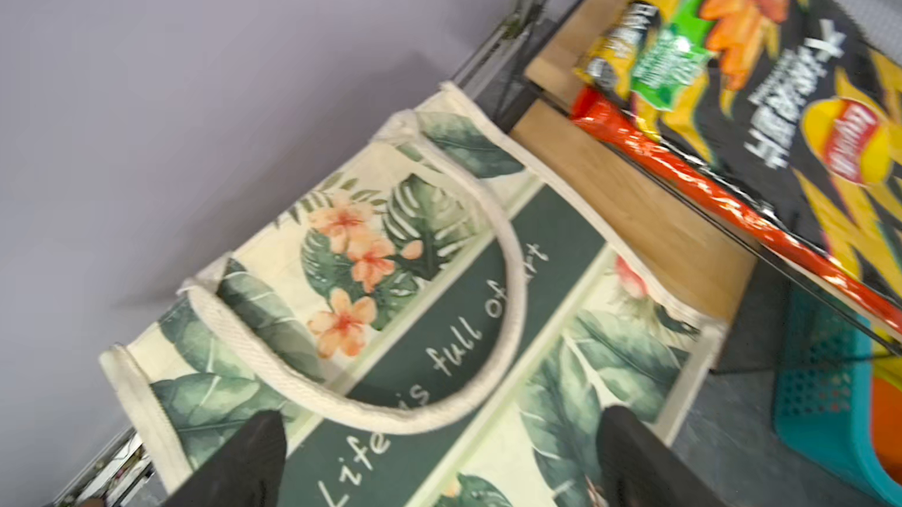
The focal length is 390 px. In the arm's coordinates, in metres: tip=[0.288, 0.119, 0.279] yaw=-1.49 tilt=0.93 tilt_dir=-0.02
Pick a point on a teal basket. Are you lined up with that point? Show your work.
Teal basket: pixel (821, 402)
Going straight down, the gripper lands at: (395, 426)
Offset right in the image ≈ 0.348 m
Offset up in the image ≈ 0.011 m
Image right, in the arm's axes = (cos(yaw), sin(yaw)) = (cos(-1.49), sin(-1.49)) = (0.081, -0.997)
Image up, in the arm's axes = (-sin(yaw), cos(yaw)) = (0.997, 0.081)
Move = offset right × image right + offset up × image up = 0.348 × (0.081, -0.997) + 0.011 × (0.997, 0.081) = (0.039, -0.346) m
Goal = tip + move = (0.288, 0.119) + (0.039, -0.346) = (0.327, -0.227) m
Length of the move = √(0.039² + (-0.346)²) = 0.348 m
Lined up (within 0.02 m)? 0.348 ≥ 0.02, so no
